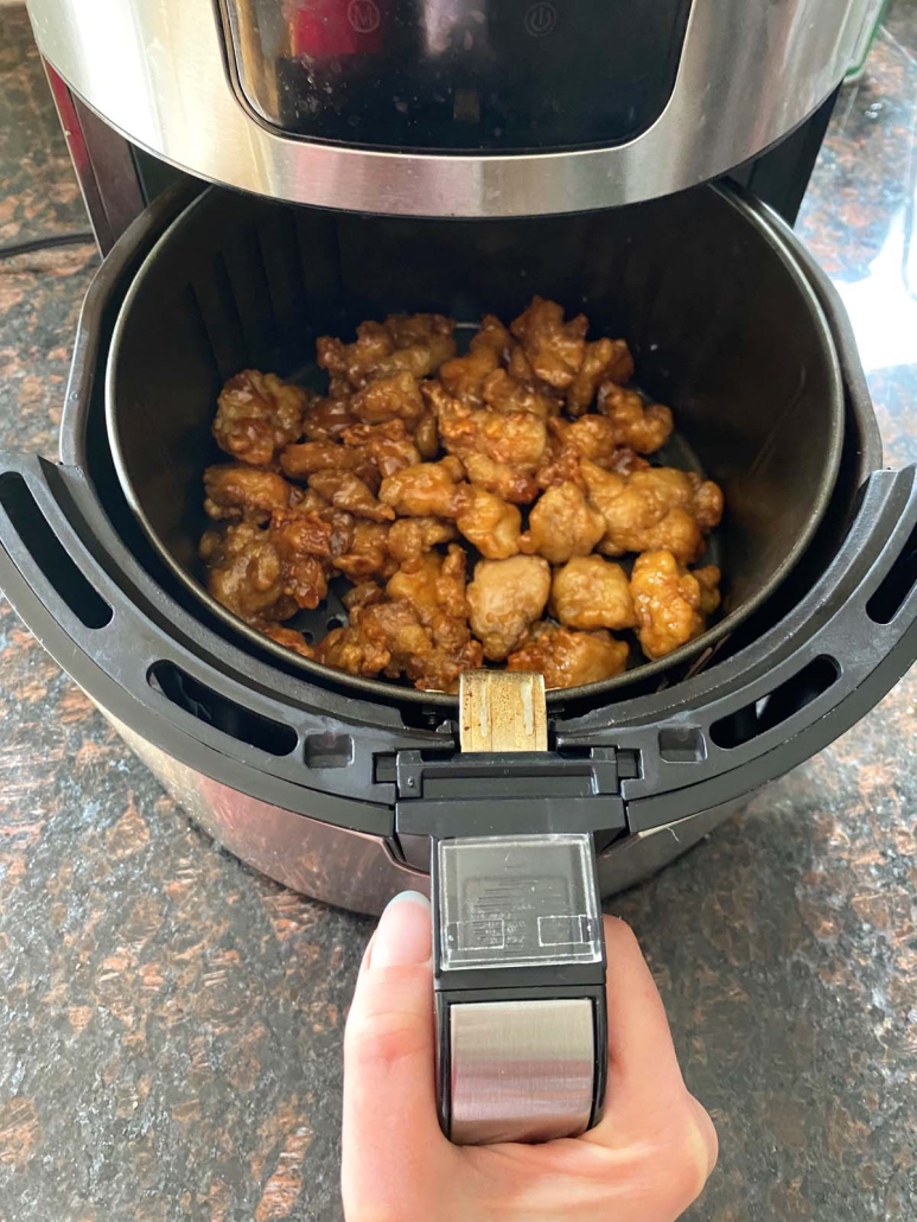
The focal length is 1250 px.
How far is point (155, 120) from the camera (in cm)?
27.9
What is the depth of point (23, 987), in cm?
32.7
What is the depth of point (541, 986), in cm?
24.5
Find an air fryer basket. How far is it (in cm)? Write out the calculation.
Position in the image: (596, 266)
Edge pixels: (119, 326), (840, 381)
Size in pixels = √((840 - 119)² + (381 - 326)²) = 723 px
True size ≈ 22.0 cm
Depth = focal length × true size / size in pixels = 1250 × 22.0 / 723 = 38.0 cm
